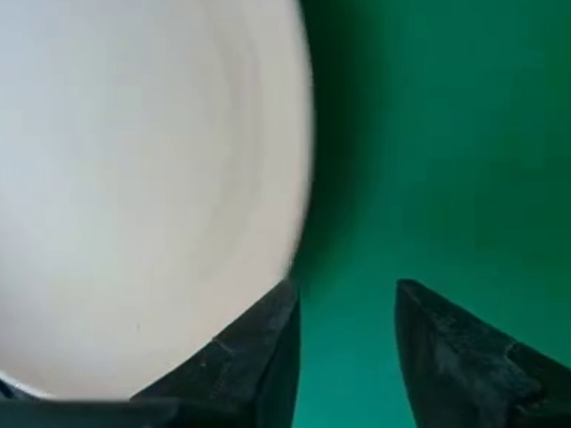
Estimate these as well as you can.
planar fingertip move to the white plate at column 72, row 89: left: 94 millimetres / up: 39 millimetres
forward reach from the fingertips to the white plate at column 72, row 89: 76 millimetres
